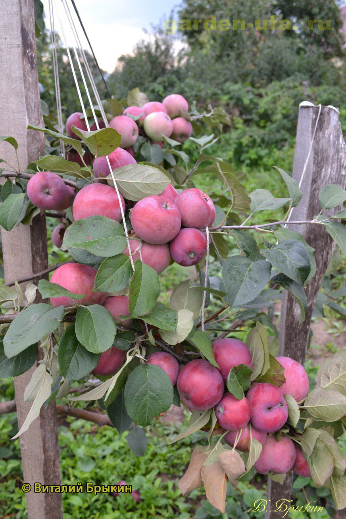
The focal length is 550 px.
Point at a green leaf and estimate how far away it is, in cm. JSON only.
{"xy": [147, 393], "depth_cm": 69.4}
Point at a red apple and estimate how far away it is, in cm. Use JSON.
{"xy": [77, 285], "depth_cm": 72.4}
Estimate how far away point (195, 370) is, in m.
0.727
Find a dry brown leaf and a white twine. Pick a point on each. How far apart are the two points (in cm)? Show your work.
Dry brown leaf: pixel (214, 484), depth ≈ 70.9 cm
White twine: pixel (205, 284), depth ≈ 77.7 cm
Gap in the image plane ≈ 25.7 cm
Depth gap = 77.7 - 70.9 = 6.8 cm
Distance = sqrt(gap in the image plane^2 + depth gap^2) = sqrt(25.7^2 + 6.8^2) = 26.6 cm
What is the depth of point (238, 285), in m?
0.718
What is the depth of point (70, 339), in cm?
69.8
